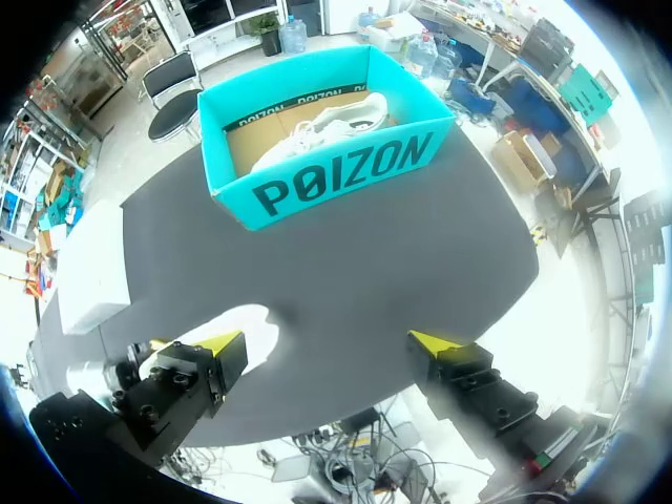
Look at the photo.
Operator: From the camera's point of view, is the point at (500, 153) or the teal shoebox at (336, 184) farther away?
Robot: the point at (500, 153)
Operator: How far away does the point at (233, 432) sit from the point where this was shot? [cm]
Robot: 32.1 centimeters
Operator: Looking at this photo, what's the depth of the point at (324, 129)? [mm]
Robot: 324 millimeters
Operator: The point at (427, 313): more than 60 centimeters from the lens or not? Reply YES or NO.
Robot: NO
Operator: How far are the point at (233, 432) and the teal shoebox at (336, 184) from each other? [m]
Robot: 0.538 meters
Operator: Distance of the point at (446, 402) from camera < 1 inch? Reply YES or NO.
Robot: NO
